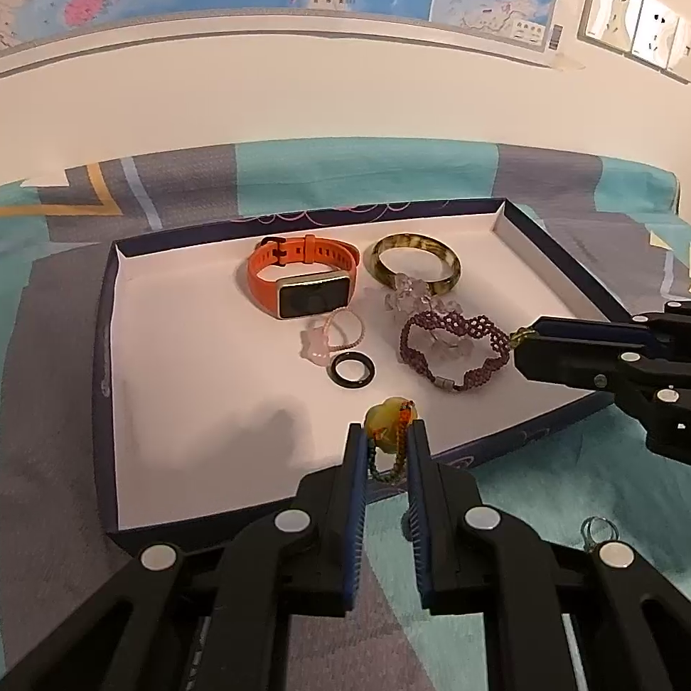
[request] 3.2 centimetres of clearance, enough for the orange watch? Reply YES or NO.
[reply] NO.
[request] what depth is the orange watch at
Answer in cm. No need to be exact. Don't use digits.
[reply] Twenty-four centimetres.
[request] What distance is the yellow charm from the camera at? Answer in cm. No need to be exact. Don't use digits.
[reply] Thirteen centimetres.
